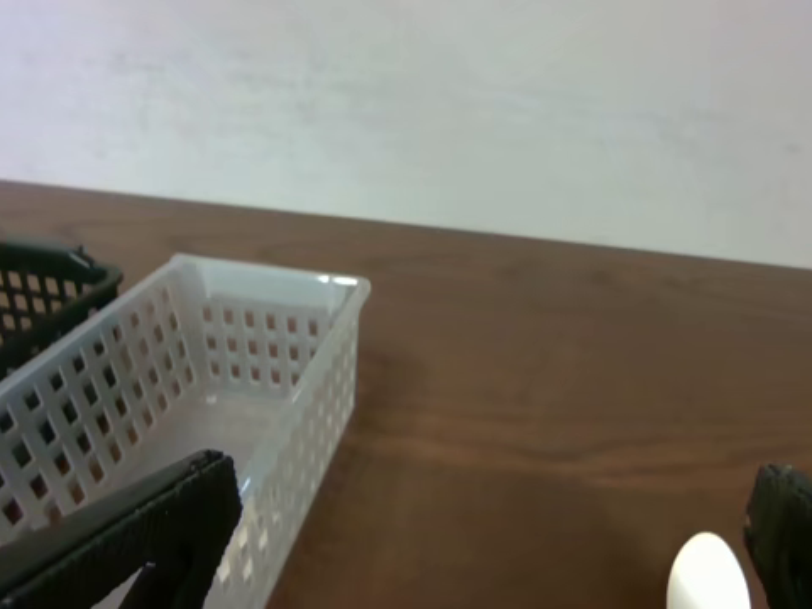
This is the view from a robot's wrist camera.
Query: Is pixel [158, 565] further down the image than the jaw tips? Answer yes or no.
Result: Yes
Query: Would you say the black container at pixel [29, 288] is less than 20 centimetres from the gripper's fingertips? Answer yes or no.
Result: No
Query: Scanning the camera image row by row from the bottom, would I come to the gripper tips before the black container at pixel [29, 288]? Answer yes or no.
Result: Yes
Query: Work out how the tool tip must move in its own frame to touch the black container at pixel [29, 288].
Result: 27.2 centimetres to the left, 5.4 centimetres down, 22.0 centimetres forward
